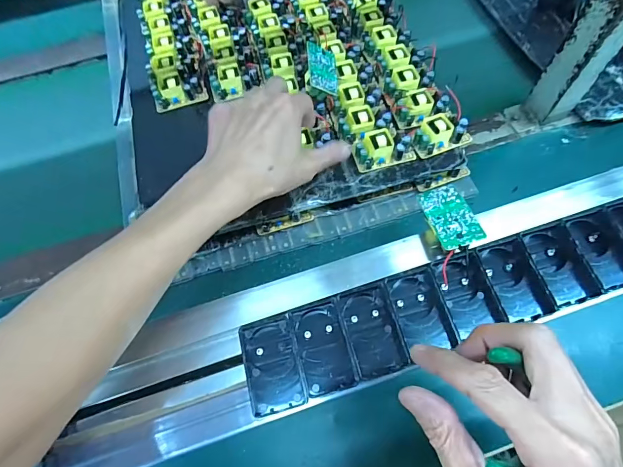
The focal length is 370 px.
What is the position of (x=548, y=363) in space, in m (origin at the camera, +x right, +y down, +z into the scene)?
(0.128, 0.070, 0.196)

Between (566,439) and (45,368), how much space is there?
280mm

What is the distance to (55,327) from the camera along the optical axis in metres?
0.225

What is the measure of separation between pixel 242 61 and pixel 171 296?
0.291 meters

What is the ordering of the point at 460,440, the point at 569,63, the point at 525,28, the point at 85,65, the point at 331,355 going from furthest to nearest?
the point at 85,65 → the point at 525,28 → the point at 569,63 → the point at 331,355 → the point at 460,440

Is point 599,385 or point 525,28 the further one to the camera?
point 525,28

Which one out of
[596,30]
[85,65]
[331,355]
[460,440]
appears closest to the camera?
[460,440]

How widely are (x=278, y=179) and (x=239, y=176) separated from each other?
4.0 centimetres

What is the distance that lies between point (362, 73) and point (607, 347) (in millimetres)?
383

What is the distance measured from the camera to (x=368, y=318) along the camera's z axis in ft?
1.048

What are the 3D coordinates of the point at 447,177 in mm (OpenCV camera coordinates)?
(154, -63, 413)

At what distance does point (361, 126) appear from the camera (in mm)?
400

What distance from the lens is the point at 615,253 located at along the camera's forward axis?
32.1 cm

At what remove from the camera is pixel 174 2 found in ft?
1.677

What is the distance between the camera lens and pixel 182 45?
476 mm

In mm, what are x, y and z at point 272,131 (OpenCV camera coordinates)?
(-32, -85, 308)

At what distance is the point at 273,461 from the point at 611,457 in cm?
25.8

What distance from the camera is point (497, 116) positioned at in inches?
18.39

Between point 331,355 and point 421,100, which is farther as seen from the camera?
point 421,100

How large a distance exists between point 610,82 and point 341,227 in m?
0.404

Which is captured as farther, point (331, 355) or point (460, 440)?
point (331, 355)

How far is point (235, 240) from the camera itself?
0.408 metres

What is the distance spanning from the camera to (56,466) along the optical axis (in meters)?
0.286
